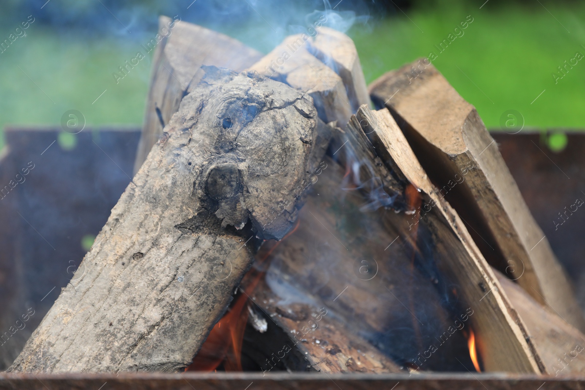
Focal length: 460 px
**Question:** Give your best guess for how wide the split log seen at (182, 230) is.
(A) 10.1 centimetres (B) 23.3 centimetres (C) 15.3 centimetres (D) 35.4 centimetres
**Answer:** A

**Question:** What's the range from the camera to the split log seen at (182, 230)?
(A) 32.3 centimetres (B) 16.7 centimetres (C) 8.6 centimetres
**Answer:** A

